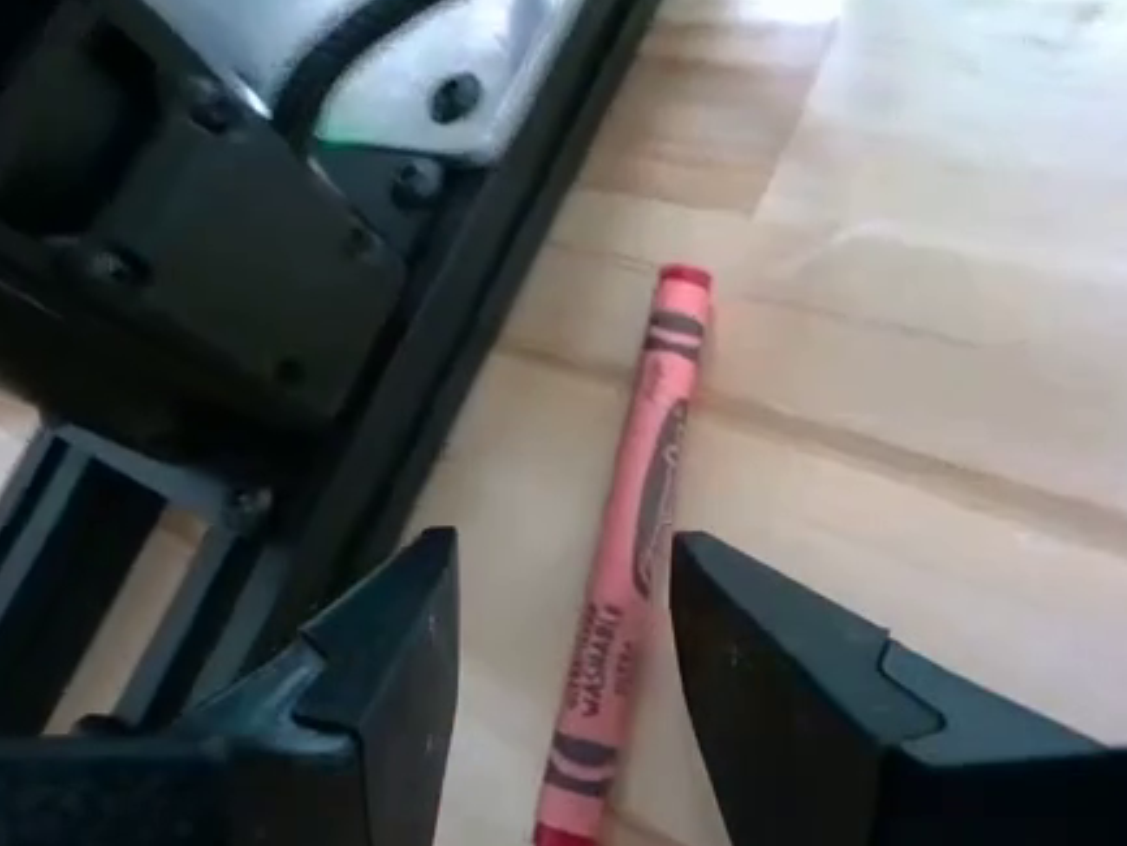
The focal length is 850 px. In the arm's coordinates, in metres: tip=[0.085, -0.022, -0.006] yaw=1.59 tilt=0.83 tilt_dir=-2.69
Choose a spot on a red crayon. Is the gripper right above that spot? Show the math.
Red crayon: pixel (631, 558)
Going straight down, the gripper lands at: (598, 582)
Offset right in the picture: about 0.004 m
Offset up in the picture: about 0.003 m
Picture right, in the arm's axes = (cos(yaw), sin(yaw)) = (cos(1.59), sin(1.59)) = (-0.019, 1.000)
Picture up, in the arm's axes = (-sin(yaw), cos(yaw)) = (-1.000, -0.019)
Move = offset right * picture right + offset up * picture up = 0.004 * (-0.019, 1.000) + 0.003 * (-1.000, -0.019) = (-0.003, 0.004) m
Goal = tip + move = (0.085, -0.022) + (-0.003, 0.004) = (0.082, -0.018) m
Length of the move = sqrt((-0.003)^2 + 0.004^2) = 0.005 m
Lined up (within 0.02 m)? 0.005 < 0.02, so yes
